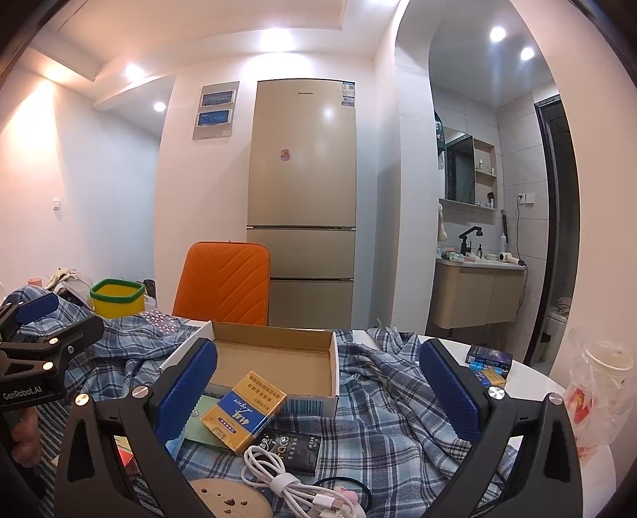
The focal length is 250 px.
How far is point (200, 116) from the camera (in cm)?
144.4
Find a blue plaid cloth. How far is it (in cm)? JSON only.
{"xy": [390, 438], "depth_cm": 20.5}
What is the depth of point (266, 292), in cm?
70.1
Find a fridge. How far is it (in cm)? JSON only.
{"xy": [301, 186], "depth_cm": 109.5}
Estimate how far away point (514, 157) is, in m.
1.422
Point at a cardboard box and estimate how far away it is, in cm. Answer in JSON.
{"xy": [297, 360], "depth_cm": 39.8}
